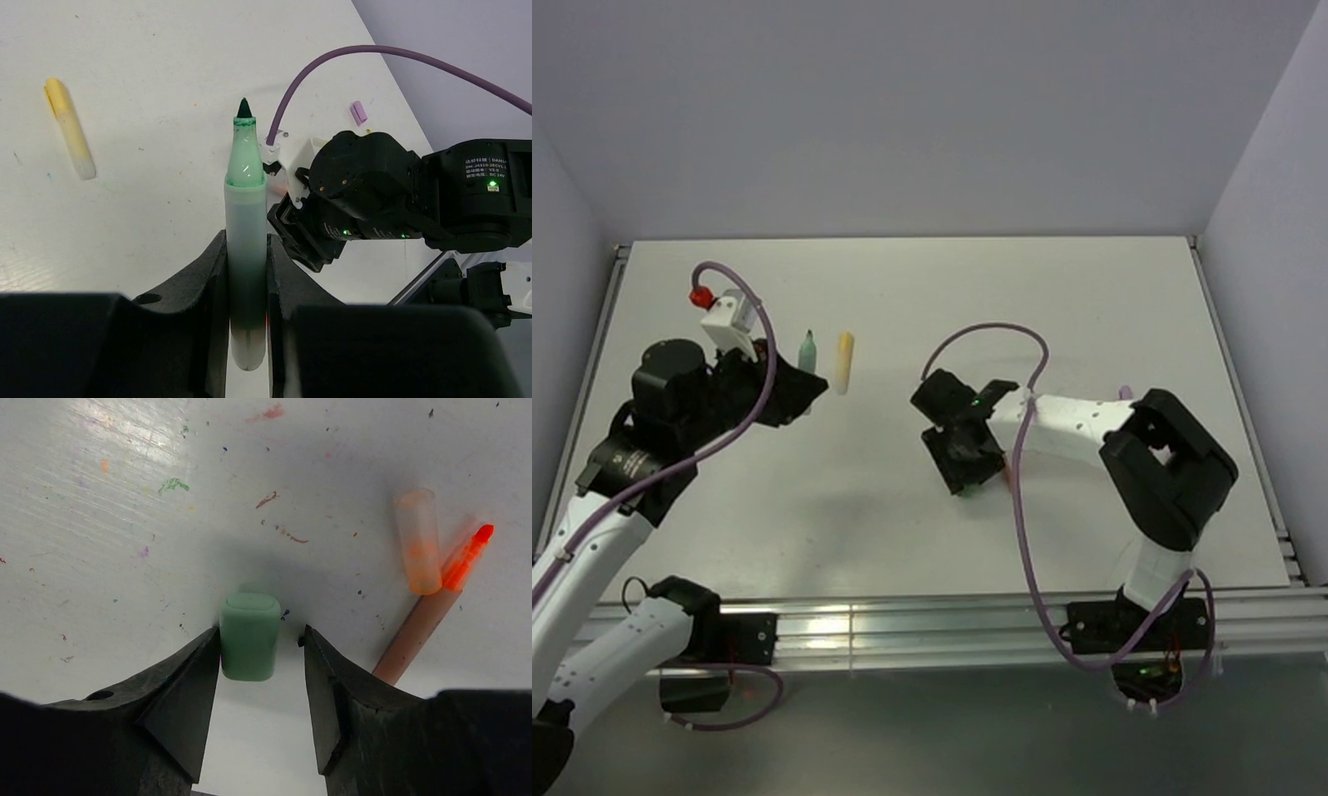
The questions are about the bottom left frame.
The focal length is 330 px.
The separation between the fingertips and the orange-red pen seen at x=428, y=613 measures 7.2 centimetres.
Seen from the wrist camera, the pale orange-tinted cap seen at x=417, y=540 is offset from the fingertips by 5.6 centimetres right.
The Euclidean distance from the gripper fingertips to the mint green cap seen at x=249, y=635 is 2.1 centimetres.
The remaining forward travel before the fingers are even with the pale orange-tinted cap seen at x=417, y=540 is 0.7 centimetres.
